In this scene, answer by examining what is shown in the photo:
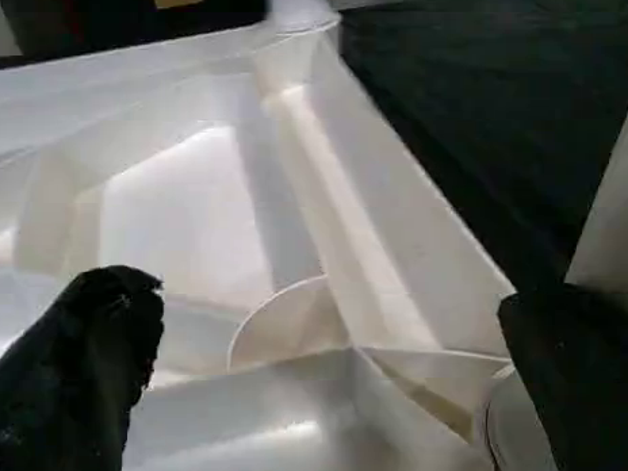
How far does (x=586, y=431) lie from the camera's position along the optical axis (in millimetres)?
75

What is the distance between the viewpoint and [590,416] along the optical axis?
0.074 meters

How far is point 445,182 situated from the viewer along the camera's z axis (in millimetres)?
352

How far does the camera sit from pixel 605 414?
0.072 meters

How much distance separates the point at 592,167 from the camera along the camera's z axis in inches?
13.51

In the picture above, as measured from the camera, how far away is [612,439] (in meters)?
0.071

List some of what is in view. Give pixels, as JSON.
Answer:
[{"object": "corner socket", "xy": [513, 425]}]
